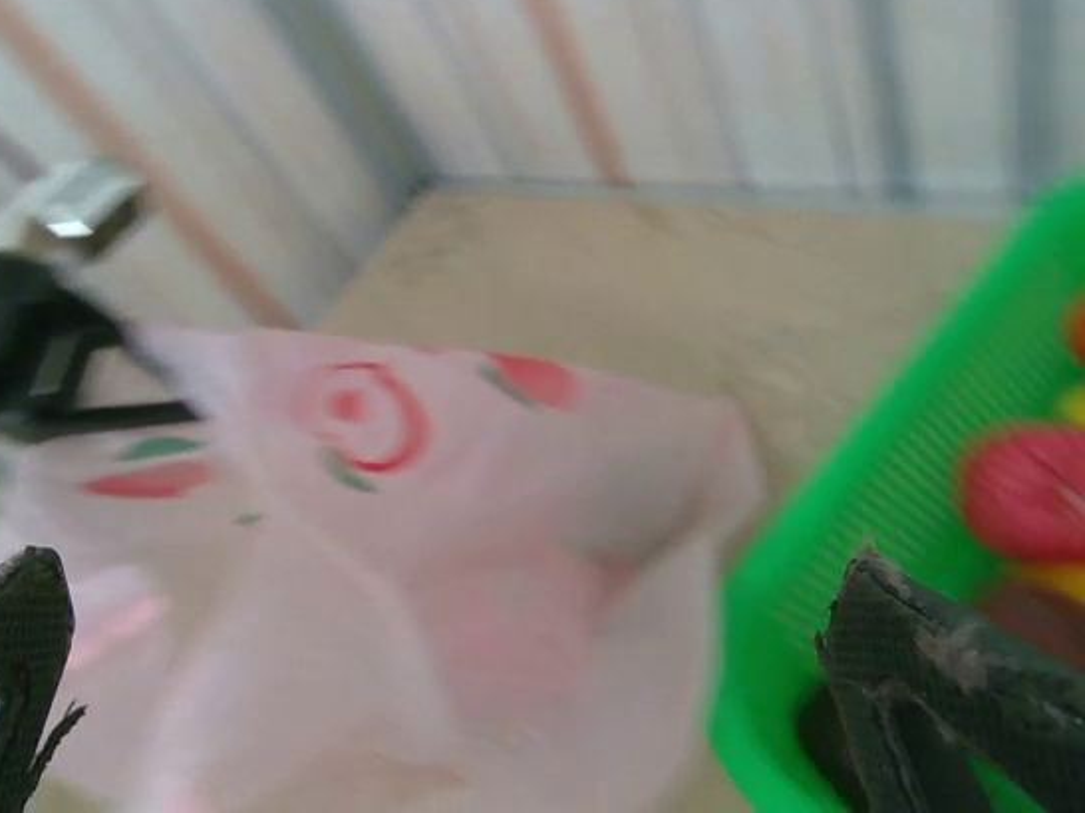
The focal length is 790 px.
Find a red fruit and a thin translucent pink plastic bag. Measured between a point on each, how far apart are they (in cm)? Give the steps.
Red fruit: pixel (1026, 476), depth ≈ 34.1 cm
Thin translucent pink plastic bag: pixel (412, 583), depth ≈ 31.0 cm
Offset in the image plane ≈ 27.1 cm
Depth offset = 34.1 − 31.0 = 3.1 cm
Distance = √(offset in the image plane² + depth offset²) = √(27.1² + 3.1²) = 27.3 cm
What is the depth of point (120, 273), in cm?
78.4
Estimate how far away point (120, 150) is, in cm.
76.4
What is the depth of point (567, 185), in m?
0.822
